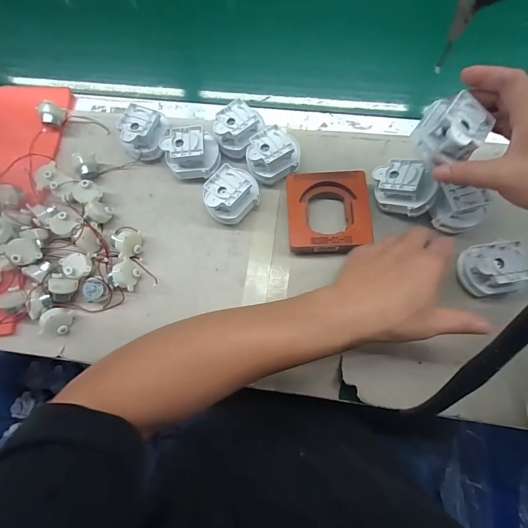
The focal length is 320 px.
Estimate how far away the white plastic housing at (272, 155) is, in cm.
41.9
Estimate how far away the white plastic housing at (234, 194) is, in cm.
40.9
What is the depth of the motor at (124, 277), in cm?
39.6
